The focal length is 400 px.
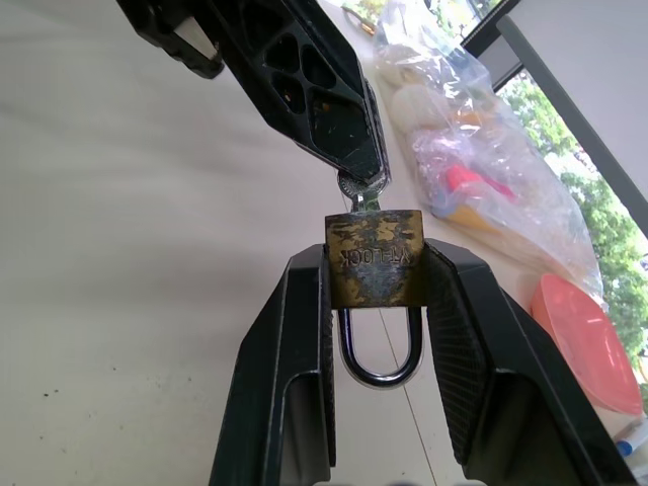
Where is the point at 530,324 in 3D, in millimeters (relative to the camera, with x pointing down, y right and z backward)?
(13, 34, -64)

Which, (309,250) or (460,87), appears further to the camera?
(460,87)

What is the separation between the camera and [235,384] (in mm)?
60

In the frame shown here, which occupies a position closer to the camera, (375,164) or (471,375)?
(471,375)

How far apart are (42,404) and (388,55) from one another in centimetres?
53.6

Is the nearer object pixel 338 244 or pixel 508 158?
pixel 338 244

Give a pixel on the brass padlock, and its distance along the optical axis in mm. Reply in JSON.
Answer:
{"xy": [373, 259], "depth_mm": 96}

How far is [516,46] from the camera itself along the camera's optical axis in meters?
0.81

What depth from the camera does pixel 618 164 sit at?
1.951 feet

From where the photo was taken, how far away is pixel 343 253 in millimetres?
97

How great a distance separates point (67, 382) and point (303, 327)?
5.93 inches

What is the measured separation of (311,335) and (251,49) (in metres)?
0.07

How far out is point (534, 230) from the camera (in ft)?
1.51

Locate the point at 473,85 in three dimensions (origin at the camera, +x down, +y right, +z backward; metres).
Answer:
(-0.215, 0.211, -0.541)

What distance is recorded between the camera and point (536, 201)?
0.49 m

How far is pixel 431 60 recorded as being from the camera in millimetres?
528

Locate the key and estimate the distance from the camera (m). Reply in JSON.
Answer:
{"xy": [357, 191], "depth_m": 0.108}

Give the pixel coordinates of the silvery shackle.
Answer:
(381, 355)

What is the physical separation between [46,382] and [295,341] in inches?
5.97

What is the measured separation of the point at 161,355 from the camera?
19.4 cm
